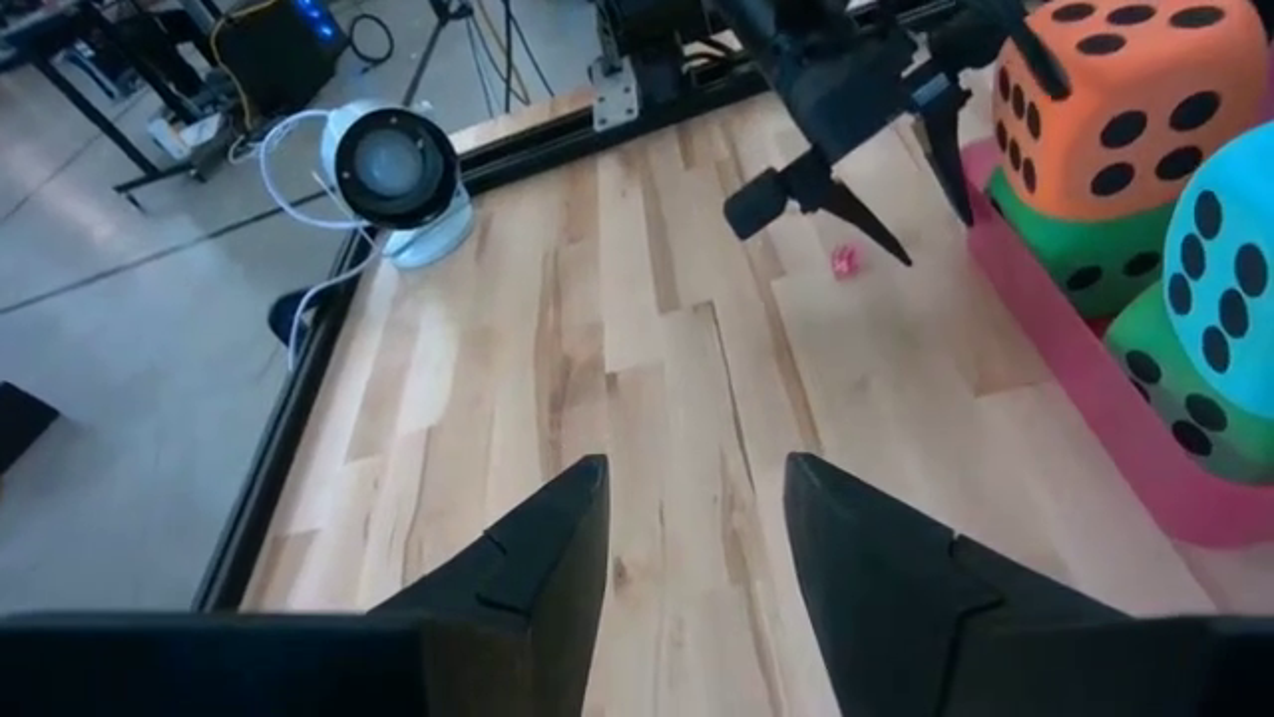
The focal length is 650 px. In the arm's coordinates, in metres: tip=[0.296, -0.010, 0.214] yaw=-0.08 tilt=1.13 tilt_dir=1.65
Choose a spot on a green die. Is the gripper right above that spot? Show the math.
Green die: pixel (1099, 257)
Spot straight below the gripper: below the picture
Offset right in the picture ≈ 0.176 m
Offset up in the picture ≈ 0.204 m
Picture right, in the arm's axes = (cos(yaw), sin(yaw)) = (cos(-0.08), sin(-0.08)) = (0.997, -0.080)
Picture up, in the arm's axes = (-sin(yaw), cos(yaw)) = (0.080, 0.997)
Move = offset right * picture right + offset up * picture up = 0.176 * (0.997, -0.080) + 0.204 * (0.080, 0.997) = (0.192, 0.189) m
New position = tip + move = (0.296, -0.010) + (0.192, 0.189) = (0.488, 0.179) m
Length of the move = sqrt(0.192^2 + 0.189^2) = 0.269 m
Lined up (within 0.02 m)? 0.269 >= 0.02, so no
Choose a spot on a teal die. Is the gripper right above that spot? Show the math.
Teal die: pixel (1219, 295)
Spot straight below the gripper: below the picture
Offset right in the picture ≈ 0.161 m
Offset up in the picture ≈ 0.107 m
Picture right, in the arm's axes = (cos(yaw), sin(yaw)) = (cos(-0.08), sin(-0.08)) = (0.997, -0.080)
Picture up, in the arm's axes = (-sin(yaw), cos(yaw)) = (0.080, 0.997)
Move = offset right * picture right + offset up * picture up = 0.161 * (0.997, -0.080) + 0.107 * (0.080, 0.997) = (0.169, 0.094) m
New position = tip + move = (0.296, -0.010) + (0.169, 0.094) = (0.465, 0.084) m
Length of the move = sqrt(0.169^2 + 0.094^2) = 0.193 m
Lined up (within 0.02 m)? 0.193 >= 0.02, so no
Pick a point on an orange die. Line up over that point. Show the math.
Orange die: pixel (1165, 58)
Spot straight below the gripper: below the picture
Offset right in the picture ≈ 0.183 m
Offset up in the picture ≈ 0.200 m
Picture right, in the arm's axes = (cos(yaw), sin(yaw)) = (cos(-0.08), sin(-0.08)) = (0.997, -0.080)
Picture up, in the arm's axes = (-sin(yaw), cos(yaw)) = (0.080, 0.997)
Move = offset right * picture right + offset up * picture up = 0.183 * (0.997, -0.080) + 0.200 * (0.080, 0.997) = (0.198, 0.185) m
New position = tip + move = (0.296, -0.010) + (0.198, 0.185) = (0.494, 0.175) m
Length of the move = sqrt(0.198^2 + 0.185^2) = 0.271 m
Lined up to begin with (within 0.02 m)? 0.271 >= 0.02, so no
